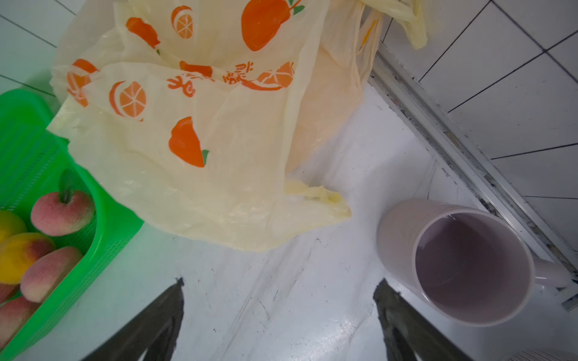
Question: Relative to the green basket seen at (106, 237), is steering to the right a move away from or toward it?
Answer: away from

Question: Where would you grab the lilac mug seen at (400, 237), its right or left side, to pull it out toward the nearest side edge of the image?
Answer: right

